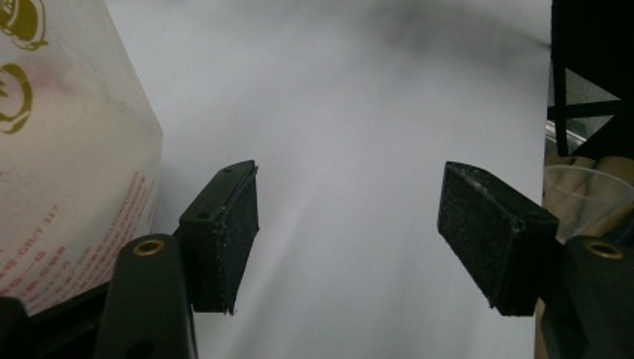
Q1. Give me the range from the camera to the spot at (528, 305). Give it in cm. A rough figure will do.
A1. 8

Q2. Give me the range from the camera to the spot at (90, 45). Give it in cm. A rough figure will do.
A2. 9

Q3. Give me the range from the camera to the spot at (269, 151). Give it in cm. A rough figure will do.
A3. 20

